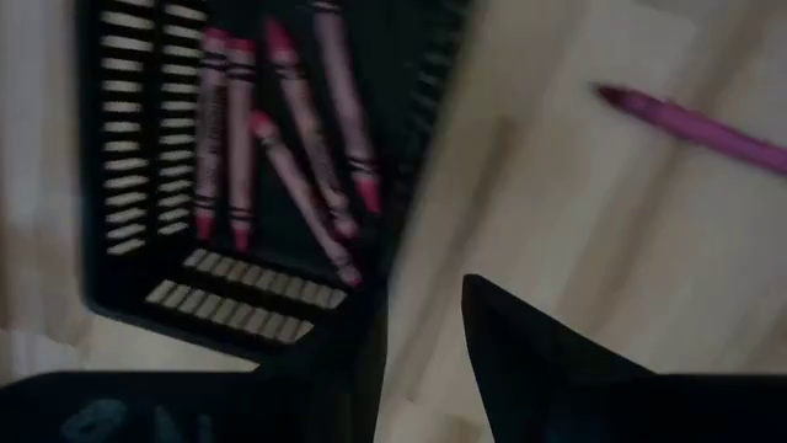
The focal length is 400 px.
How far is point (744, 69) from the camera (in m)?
0.145
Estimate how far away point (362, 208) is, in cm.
17.7
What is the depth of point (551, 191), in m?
0.168
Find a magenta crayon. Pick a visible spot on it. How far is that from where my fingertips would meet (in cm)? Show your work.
Where the fingertips would meet: at (433, 295), depth ≈ 11.0 cm
Magenta crayon: at (701, 123), depth ≈ 14.9 cm
Ahead = object depth - fingertip depth = 14.9 - 11.0 = 3.9 cm
Right of the fingertips ≈ 10.5 cm
Down from the fingertips ≈ -5.8 cm
Straight-line distance = √(ahead² + right² + down²) = √(3.9² + 10.5² + (-5.8)²) = 12.6 cm
